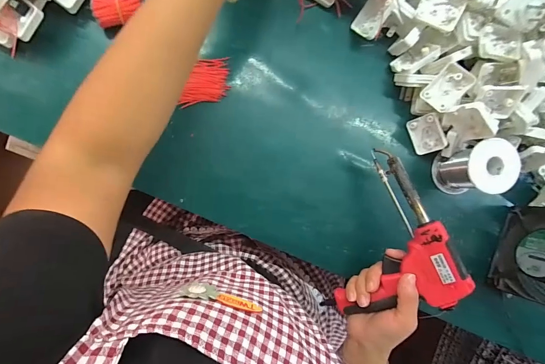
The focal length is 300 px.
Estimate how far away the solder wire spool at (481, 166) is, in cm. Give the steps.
Edges: (431, 166), (521, 166)
True size ≈ 11.6 cm
Size in the image = 521 − 431 = 90 px
Depth = focal length × true size ÷ size in the image = 300 × 11.6 ÷ 90 = 38.7 cm
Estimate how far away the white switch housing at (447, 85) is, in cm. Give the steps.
Edges: (431, 107), (468, 70)
True size ≈ 6.2 cm
Size in the image = √((468 − 431)² + (107 − 70)²) = 52 px
Depth = focal length × true size ÷ size in the image = 300 × 6.2 ÷ 52 = 35.8 cm
